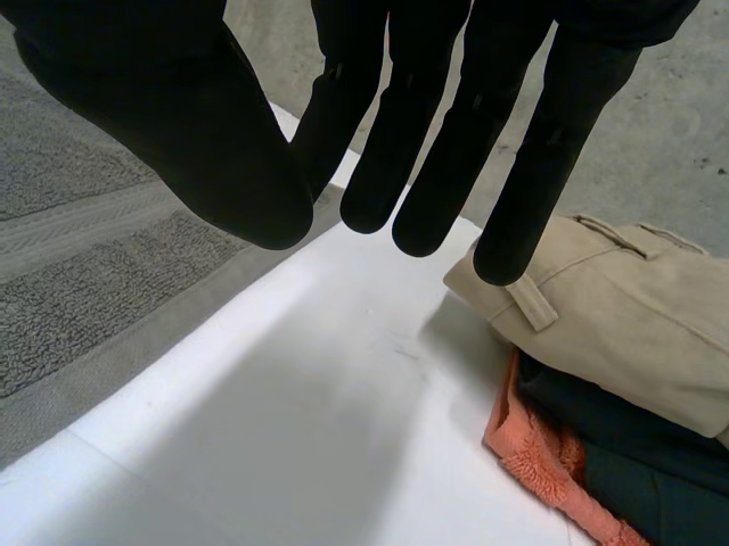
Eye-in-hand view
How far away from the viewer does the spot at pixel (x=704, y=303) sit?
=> Approx. 21.2 cm.
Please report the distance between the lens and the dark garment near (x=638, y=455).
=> Approx. 23.6 cm.
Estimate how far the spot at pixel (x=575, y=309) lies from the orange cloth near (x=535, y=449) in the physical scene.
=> Approx. 8.4 cm.
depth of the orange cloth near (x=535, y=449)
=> Approx. 24.6 cm.
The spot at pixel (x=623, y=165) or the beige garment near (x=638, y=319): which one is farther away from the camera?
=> The spot at pixel (x=623, y=165).
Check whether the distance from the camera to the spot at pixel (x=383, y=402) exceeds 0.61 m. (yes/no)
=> No.
